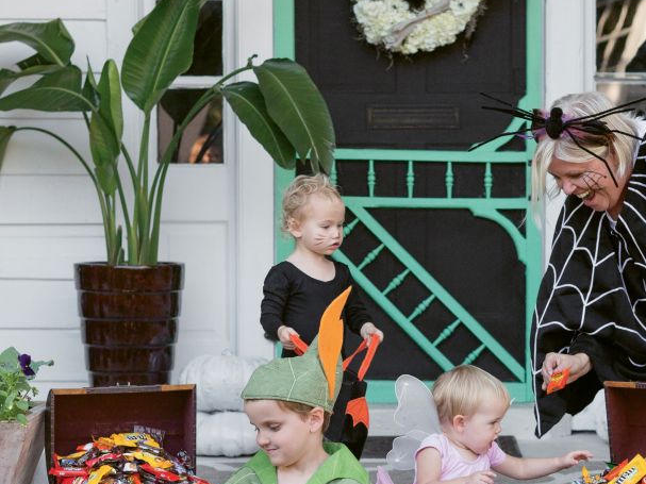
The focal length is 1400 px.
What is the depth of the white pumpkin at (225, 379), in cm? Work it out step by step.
Edge pixels: (175, 381), (265, 361)
Real size ≈ 34.6 cm
Size in the image = √((265 - 175)² + (381 - 361)²) = 92 px
Distance from the camera = focal length · real size / size in the image = 1400 · 34.6 / 92 = 526.5 cm
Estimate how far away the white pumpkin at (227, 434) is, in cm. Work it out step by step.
Edge pixels: (196, 435), (255, 435)
Real size ≈ 21.7 cm
Size in the image = 255 - 196 = 59 px
Distance from the camera = focal length · real size / size in the image = 1400 · 21.7 / 59 = 514.9 cm
